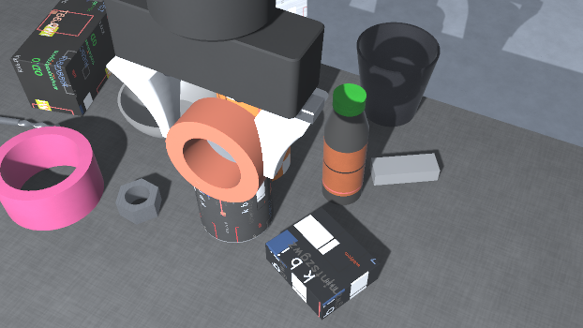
Taking depth into account, the bottle located at (x=345, y=145) and pixel (x=504, y=154) are 22.1 cm apart.
The box located at (x=321, y=262) appears at a camera distance of 55.3 cm.
Of the two, the cup located at (x=398, y=55) and the bottle located at (x=345, y=145), the farther is the cup.
